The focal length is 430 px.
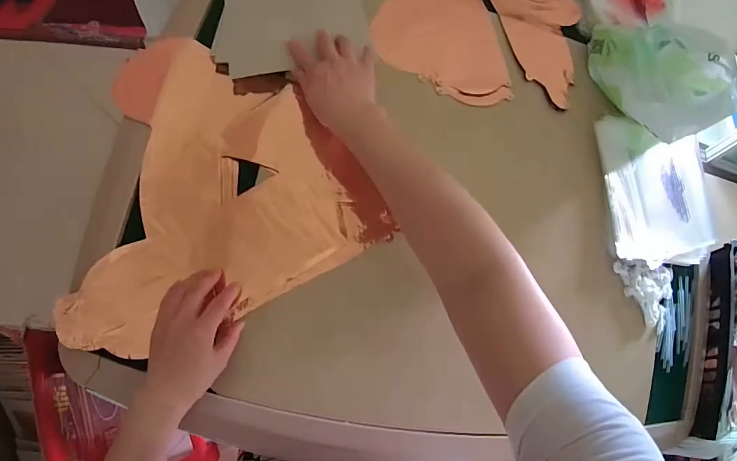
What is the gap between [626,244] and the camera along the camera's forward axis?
52.0cm

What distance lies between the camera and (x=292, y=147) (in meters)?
0.50

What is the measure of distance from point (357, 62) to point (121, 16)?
1.35 meters

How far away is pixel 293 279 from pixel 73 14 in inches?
62.65

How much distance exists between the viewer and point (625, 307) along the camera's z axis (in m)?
0.53

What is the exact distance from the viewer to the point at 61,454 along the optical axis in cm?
39.2

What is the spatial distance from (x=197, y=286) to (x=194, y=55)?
0.31 metres

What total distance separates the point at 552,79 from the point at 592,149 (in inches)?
4.76

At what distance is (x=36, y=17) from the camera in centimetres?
121.3

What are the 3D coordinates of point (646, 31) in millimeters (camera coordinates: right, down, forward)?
(442, -274, 507)

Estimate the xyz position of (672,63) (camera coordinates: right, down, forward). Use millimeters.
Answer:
(481, -224, 503)

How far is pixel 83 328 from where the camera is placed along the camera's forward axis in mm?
382

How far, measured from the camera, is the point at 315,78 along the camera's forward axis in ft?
1.51

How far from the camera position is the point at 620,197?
53.7cm

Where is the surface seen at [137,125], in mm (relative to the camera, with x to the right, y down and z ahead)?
(-283, -125, 464)

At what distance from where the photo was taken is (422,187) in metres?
0.36
